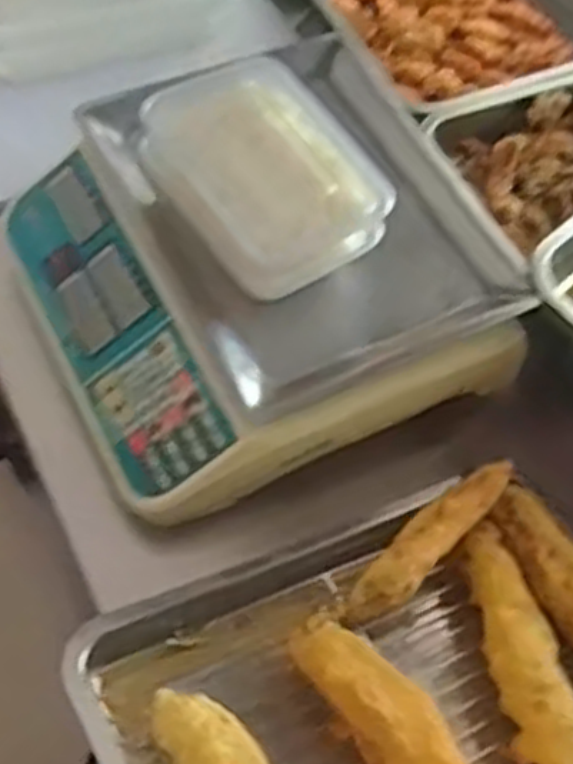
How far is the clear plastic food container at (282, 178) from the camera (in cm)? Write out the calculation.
Edge pixels: (184, 80), (342, 266)
Physical size ≈ 17.6 cm
Size in pixels = √((342 − 184)² + (266 − 80)²) = 244 px
Focal length ≈ 1010 px
Depth = focal length × physical size ÷ size in pixels = 1010 × 17.6 ÷ 244 = 72.9 cm
